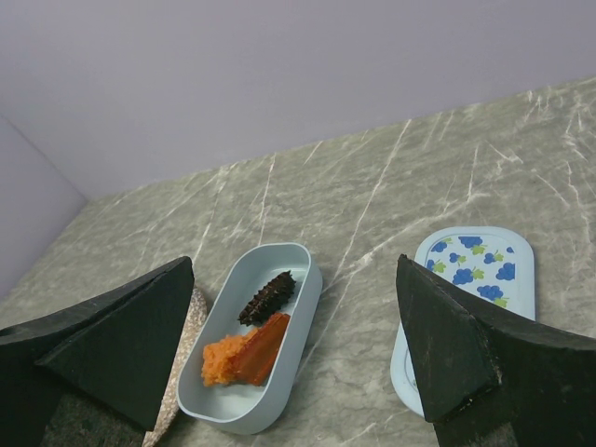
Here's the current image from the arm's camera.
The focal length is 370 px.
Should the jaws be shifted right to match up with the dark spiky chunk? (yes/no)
no
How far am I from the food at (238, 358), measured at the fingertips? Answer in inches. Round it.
Around 9 inches to the food at (238, 358).
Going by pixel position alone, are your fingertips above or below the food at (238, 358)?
The fingertips appear above the food at (238, 358) in the picture.
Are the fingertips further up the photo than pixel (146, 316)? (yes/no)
Yes.
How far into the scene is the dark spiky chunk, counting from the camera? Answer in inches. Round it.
The depth is 15 inches.
